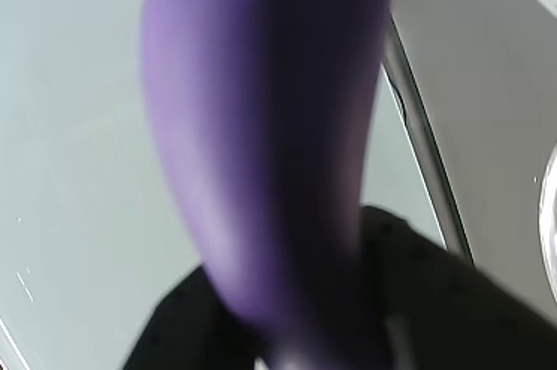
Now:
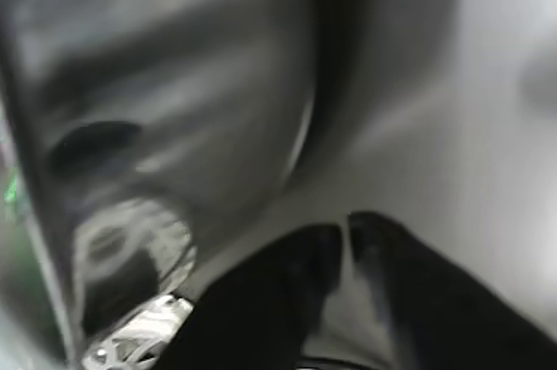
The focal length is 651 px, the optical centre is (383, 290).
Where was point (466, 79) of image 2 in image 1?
out of view
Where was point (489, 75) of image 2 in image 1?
out of view
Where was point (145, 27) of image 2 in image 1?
out of view
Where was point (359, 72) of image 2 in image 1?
out of view
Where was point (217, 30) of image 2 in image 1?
out of view
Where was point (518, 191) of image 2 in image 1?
out of view
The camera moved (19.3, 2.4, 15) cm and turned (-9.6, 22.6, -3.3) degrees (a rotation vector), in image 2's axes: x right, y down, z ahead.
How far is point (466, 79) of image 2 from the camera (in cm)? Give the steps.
In image 1: out of view, so can't triangulate
Estimated depth ≈ 15.7 cm
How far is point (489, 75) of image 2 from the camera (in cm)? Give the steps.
In image 1: out of view, so can't triangulate
Estimated depth ≈ 15.2 cm
